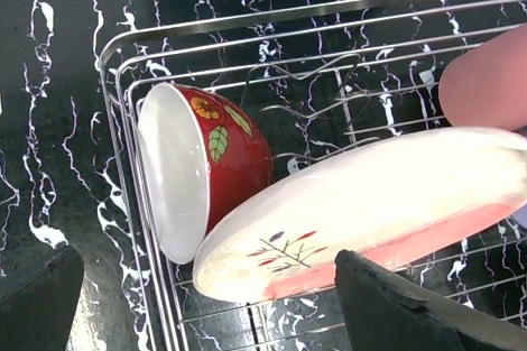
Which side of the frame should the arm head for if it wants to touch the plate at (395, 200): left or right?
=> Right
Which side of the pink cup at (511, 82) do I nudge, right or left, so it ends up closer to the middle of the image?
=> Right
